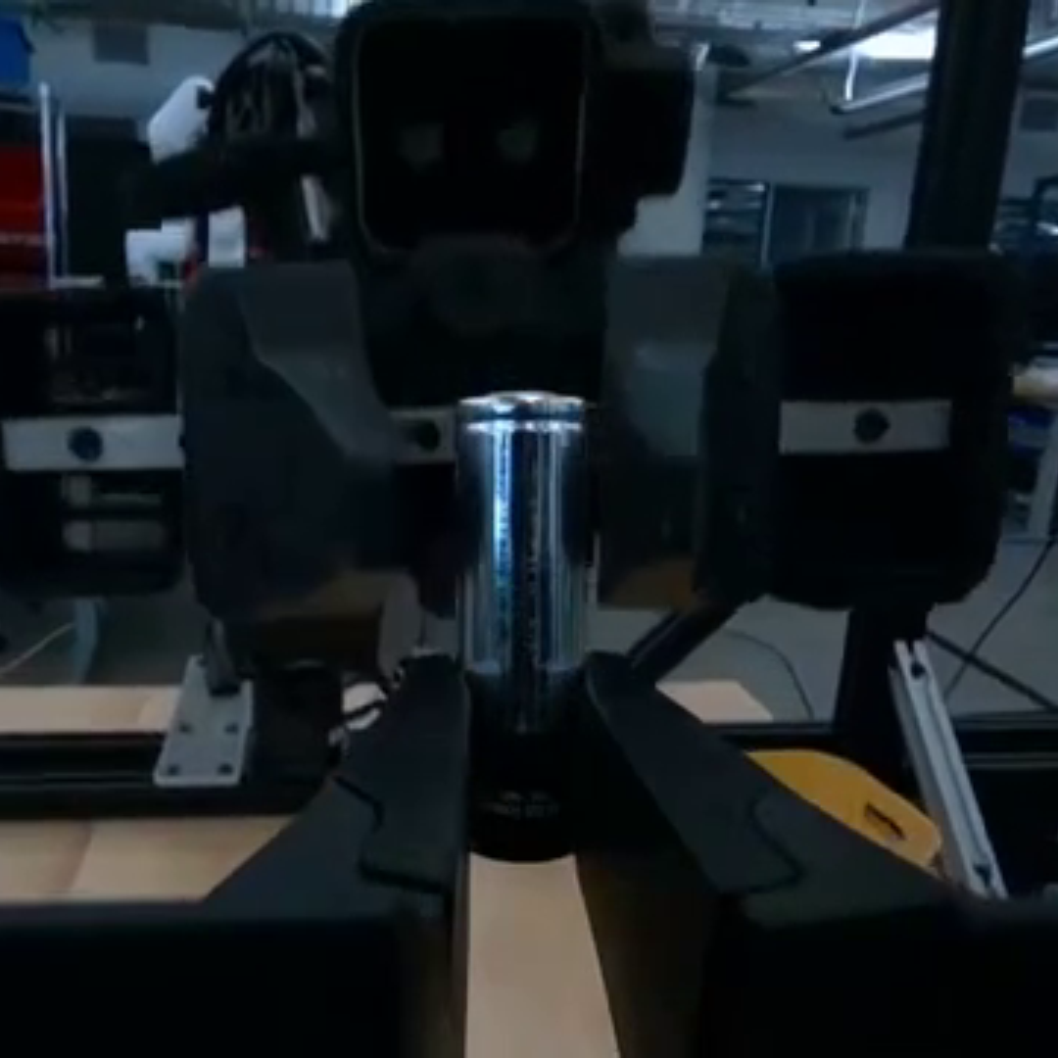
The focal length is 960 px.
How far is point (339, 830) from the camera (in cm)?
6.6
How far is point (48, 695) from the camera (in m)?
0.696
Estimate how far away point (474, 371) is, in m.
0.174
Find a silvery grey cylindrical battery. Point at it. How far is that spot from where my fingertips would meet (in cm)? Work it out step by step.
Where the fingertips would meet: at (514, 703), depth ≈ 11.0 cm
Silvery grey cylindrical battery: at (521, 468), depth ≈ 9.4 cm
Forward = object depth − fingertip depth = 9.4 − 11.0 = -1.6 cm
Right of the fingertips ≈ -0.1 cm
Down from the fingertips ≈ -2.6 cm
Straight-line distance = √(forward² + right² + down²) = √((-1.6)² + (-0.1)² + (-2.6)²) = 3.1 cm
